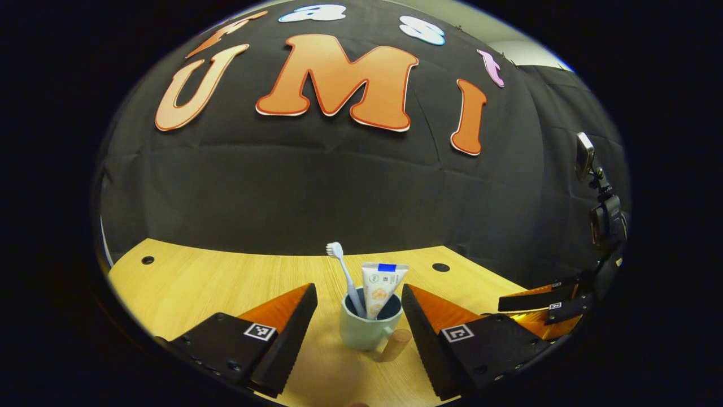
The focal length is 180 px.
What's the camera depth reading for the surface at x=361, y=155 (cm)? Just the number.
Answer:
42.8
Any toothbrush in view? Return a boolean.
Answer:
true
Where in the image do you see the cup, and how far from the camera (in cm)? (Use skip if it's out of view.)
Answer:
x=366, y=327, 17.5 cm
Tell me the distance from the viewpoint to the surface at x=372, y=304. I need it in cm. Just the number.
Answer:
17.9
